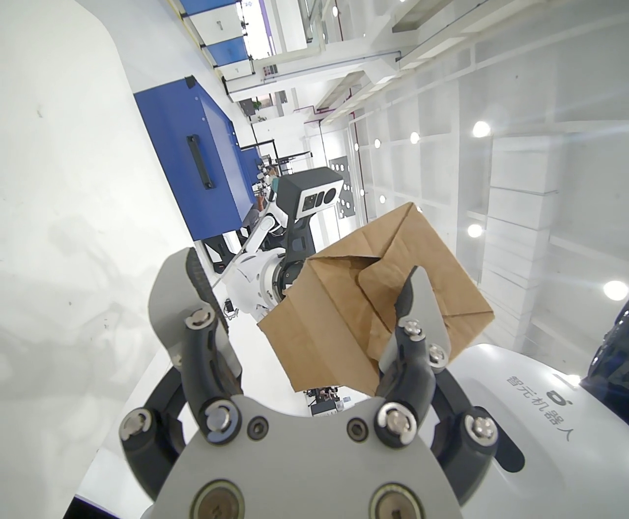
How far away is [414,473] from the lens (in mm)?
50

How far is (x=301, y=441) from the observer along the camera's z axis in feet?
0.183

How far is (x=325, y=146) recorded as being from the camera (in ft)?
22.476

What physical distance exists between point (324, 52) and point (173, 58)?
11.499 ft

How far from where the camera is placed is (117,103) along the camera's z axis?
429 millimetres

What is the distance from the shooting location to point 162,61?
2449 millimetres

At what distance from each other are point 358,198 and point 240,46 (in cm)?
461.0

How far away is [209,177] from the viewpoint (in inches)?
25.23

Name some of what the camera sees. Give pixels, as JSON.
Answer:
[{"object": "carton", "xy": [320, 319]}]

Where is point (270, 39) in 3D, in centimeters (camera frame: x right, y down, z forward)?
(-80.7, -502.8, 494.2)

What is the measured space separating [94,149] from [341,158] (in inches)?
291.49

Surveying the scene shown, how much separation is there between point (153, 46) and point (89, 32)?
2935 millimetres

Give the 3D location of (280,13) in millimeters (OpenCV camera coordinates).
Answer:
(-559, -5507, 4773)

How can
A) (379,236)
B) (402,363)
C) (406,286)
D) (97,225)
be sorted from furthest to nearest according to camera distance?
(97,225), (379,236), (406,286), (402,363)

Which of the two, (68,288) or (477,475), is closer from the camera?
(477,475)

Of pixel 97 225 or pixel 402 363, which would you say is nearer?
pixel 402 363

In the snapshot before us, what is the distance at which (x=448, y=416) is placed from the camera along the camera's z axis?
0.245 ft

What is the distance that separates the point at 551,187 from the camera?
2796mm
